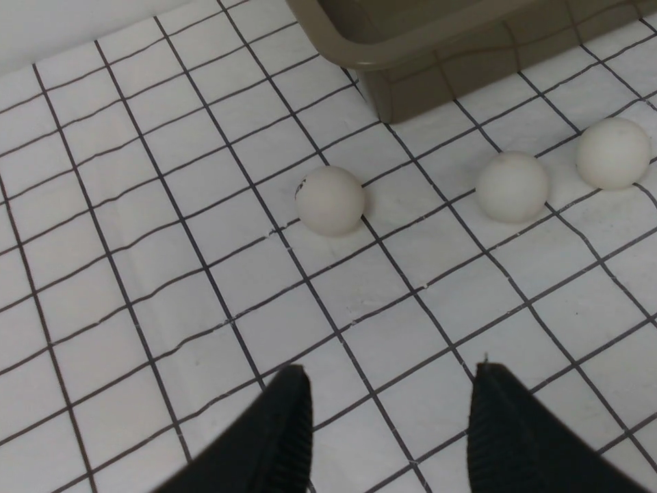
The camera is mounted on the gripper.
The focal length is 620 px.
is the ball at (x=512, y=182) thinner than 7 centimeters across yes
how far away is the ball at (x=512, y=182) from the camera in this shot 33.4 centimeters
